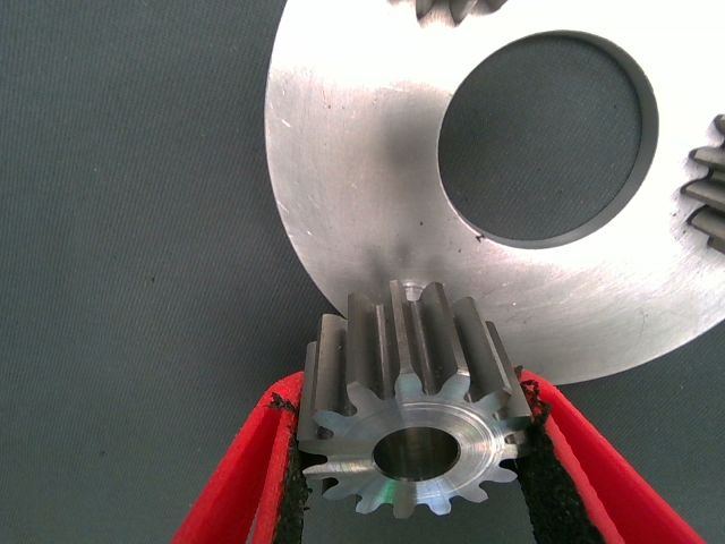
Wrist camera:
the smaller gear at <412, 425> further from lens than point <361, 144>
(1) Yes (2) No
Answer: (2) No
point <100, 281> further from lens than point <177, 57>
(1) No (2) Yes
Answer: (2) Yes
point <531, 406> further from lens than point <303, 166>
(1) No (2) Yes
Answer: (1) No
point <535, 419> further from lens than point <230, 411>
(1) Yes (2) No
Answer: (2) No
